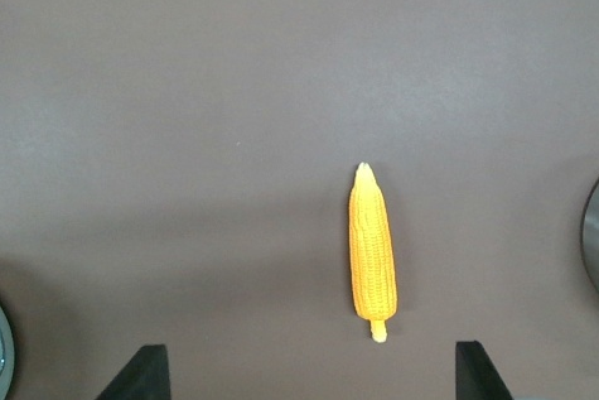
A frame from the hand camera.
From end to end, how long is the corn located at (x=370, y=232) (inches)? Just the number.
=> 8.5
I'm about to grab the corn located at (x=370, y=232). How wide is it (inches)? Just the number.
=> 1.8
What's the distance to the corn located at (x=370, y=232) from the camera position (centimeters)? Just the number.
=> 54.6
